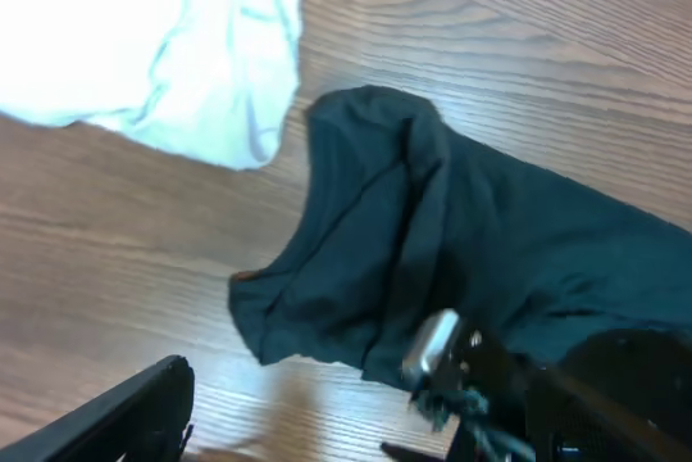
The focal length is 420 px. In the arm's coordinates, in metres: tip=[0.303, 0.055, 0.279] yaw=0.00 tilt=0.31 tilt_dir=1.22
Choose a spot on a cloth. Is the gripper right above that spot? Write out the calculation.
Cloth: pixel (169, 71)
Where the gripper would land: (327, 216)
Error right in the image ≈ -0.113 m
Error up in the image ≈ 0.111 m
Image right, in the arm's axes = (cos(yaw), sin(yaw)) = (cos(0.00), sin(0.00)) = (1.000, 0.000)
Image up, in the arm's axes = (-sin(yaw), cos(yaw)) = (0.000, 1.000)
Move = error right · image right + error up · image up = -0.113 · (1.000, 0.000) + 0.111 · (0.000, 1.000) = (-0.113, 0.111) m
Target = tip + move = (0.303, 0.055) + (-0.113, 0.111) = (0.190, 0.166) m
Distance to move = √((-0.113)² + 0.111²) = 0.158 m
Lined up (within 0.02 m)? 0.158 ≥ 0.02, so no
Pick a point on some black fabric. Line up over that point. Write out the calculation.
Black fabric: pixel (445, 226)
Where the gripper would land: (327, 216)
Error right in the image ≈ 0.109 m
Error up in the image ≈ -0.010 m
Image right, in the arm's axes = (cos(yaw), sin(yaw)) = (cos(0.00), sin(0.00)) = (1.000, 0.000)
Image up, in the arm's axes = (-sin(yaw), cos(yaw)) = (0.000, 1.000)
Move = error right · image right + error up · image up = 0.109 · (1.000, 0.000) + (-0.010) · (0.000, 1.000) = (0.109, -0.010) m
Target = tip + move = (0.303, 0.055) + (0.109, -0.010) = (0.412, 0.045) m
Distance to move = √(0.109² + (-0.010)²) = 0.109 m
Lined up before the move (within 0.02 m)? 0.109 ≥ 0.02, so no
